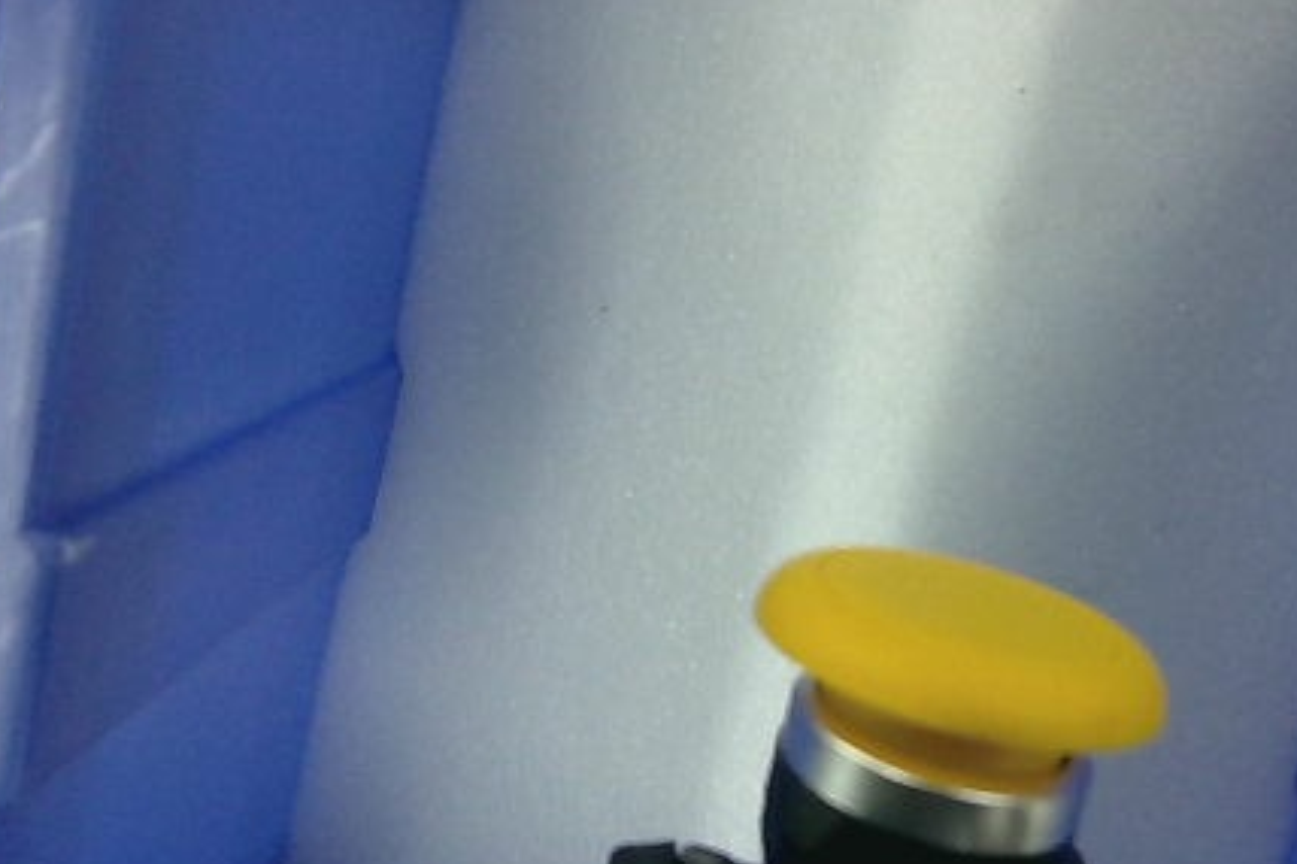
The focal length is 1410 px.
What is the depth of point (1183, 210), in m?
0.243
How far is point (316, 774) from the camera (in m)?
0.274
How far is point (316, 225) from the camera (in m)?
0.206
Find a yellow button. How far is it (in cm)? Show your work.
Pixel: (965, 674)
Endpoints: (762, 624), (1162, 724)
Span in the image = √((1162 - 762)² + (724 - 624)²) = 412 px
Physical span ≈ 4.2 cm
Depth = focal length · physical span / span in the image = 1410 · 4.2 / 412 = 14.4 cm
